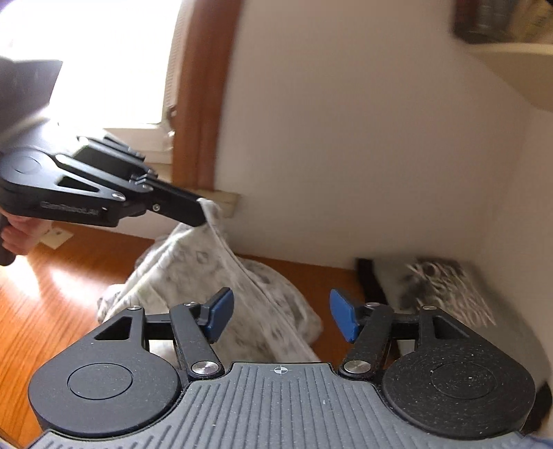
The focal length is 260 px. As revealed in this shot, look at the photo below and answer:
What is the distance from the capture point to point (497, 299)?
35.2 centimetres

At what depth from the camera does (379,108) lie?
0.361 meters

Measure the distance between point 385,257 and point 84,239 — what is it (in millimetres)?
576

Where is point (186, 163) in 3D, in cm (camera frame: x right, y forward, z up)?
(-15.5, 37.8, 11.0)

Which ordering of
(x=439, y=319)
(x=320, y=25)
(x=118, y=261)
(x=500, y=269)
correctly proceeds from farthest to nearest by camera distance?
(x=500, y=269) → (x=118, y=261) → (x=320, y=25) → (x=439, y=319)

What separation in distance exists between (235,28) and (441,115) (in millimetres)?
364

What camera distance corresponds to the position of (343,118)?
37.3 cm

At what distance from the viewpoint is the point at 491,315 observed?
1.034ft

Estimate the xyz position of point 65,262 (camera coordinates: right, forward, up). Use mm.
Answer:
(-365, 316, -49)

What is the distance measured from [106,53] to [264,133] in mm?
446

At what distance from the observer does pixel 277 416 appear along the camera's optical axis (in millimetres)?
40

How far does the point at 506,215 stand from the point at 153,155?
79.3 cm

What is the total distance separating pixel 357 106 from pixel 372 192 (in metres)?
0.150

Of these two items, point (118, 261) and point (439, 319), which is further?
point (118, 261)

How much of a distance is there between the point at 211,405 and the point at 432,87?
484 mm

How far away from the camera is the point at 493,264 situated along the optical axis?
0.448 m

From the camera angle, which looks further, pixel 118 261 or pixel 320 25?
pixel 118 261

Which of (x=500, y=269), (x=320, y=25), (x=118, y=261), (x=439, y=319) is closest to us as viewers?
(x=439, y=319)

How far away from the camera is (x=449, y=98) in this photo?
13.42 inches

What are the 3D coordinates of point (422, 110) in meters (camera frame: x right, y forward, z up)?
(0.232, 0.357, 0.207)

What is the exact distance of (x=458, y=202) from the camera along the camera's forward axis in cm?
43.6

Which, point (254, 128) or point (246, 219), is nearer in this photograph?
point (254, 128)

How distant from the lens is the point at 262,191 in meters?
0.432
